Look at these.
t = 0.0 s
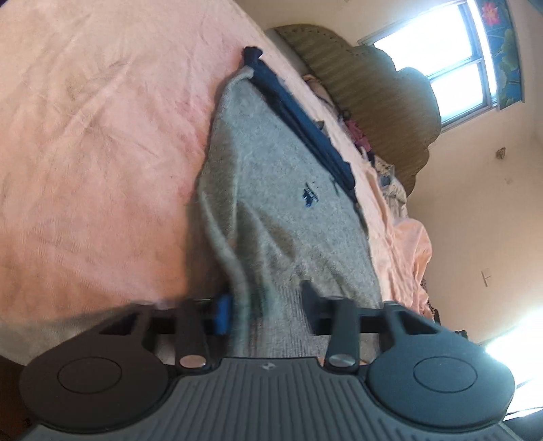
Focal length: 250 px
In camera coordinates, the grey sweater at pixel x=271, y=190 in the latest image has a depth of 0.23 meters.
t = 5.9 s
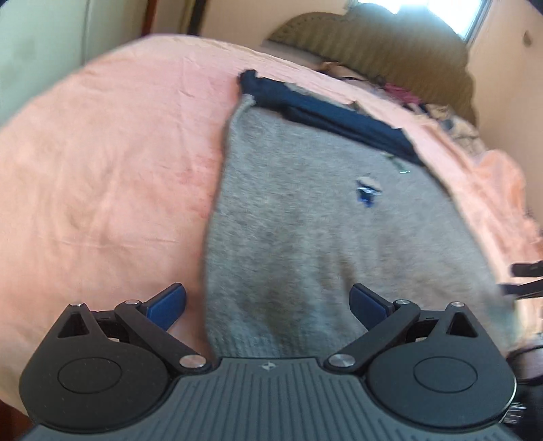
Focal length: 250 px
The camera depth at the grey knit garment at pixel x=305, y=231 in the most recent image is 0.19 meters.
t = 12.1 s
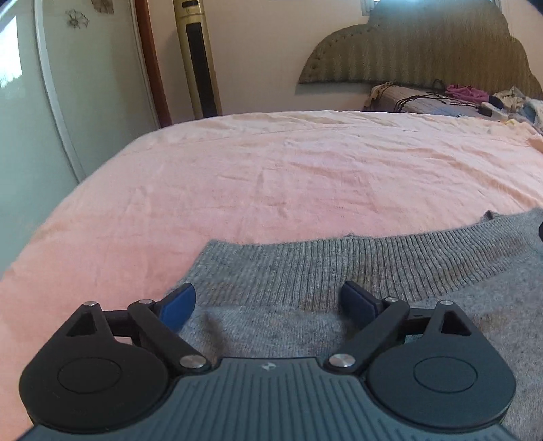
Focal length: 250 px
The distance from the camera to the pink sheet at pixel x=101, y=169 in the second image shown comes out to 0.17 meters.
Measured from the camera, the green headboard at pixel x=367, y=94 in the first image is 1.48 meters away.
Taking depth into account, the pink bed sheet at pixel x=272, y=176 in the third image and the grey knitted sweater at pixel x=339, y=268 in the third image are 0.16 meters apart.
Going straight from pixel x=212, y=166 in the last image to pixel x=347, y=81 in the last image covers 1.08 meters.
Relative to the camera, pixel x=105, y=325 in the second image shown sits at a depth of 0.08 meters.
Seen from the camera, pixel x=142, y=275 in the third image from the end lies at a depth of 0.11 meters.
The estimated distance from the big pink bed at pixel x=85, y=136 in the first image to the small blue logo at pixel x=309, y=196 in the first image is 0.25 meters.
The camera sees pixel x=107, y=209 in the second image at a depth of 0.15 meters.
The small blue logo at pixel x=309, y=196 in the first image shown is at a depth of 0.31 meters.
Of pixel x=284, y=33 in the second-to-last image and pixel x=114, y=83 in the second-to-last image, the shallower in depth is pixel x=114, y=83 in the second-to-last image.
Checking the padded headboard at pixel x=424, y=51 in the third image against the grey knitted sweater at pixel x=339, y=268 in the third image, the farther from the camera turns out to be the padded headboard.
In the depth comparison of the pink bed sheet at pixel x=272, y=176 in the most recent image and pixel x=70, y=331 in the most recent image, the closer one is pixel x=70, y=331 in the most recent image.
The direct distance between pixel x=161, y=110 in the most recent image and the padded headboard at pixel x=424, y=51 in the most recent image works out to 1.42 meters.
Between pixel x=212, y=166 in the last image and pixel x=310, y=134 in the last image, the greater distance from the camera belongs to pixel x=310, y=134 in the last image.
